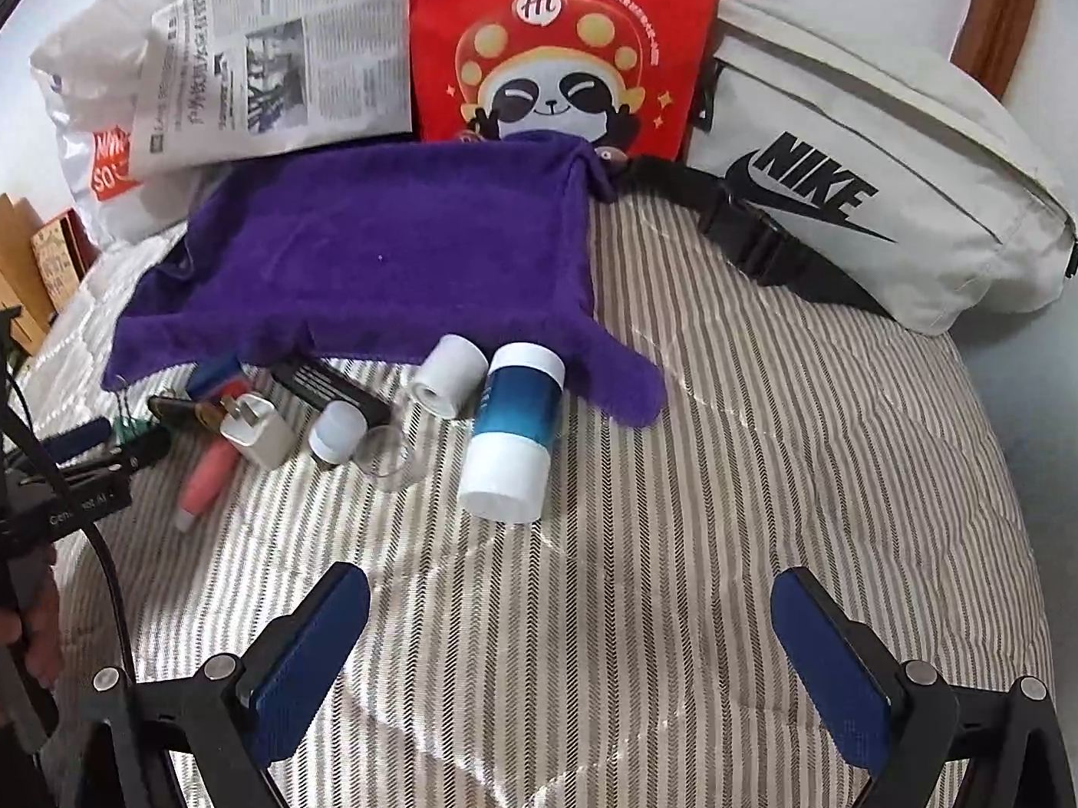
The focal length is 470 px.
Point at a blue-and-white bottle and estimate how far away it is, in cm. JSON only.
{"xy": [512, 433], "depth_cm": 19.1}
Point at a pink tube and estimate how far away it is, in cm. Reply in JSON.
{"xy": [205, 483], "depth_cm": 19.0}
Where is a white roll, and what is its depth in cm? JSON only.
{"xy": [448, 375], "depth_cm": 21.4}
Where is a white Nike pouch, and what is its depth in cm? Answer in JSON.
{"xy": [891, 195], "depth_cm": 23.7}
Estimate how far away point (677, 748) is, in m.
0.155
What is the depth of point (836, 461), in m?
0.232
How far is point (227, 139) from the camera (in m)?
0.267
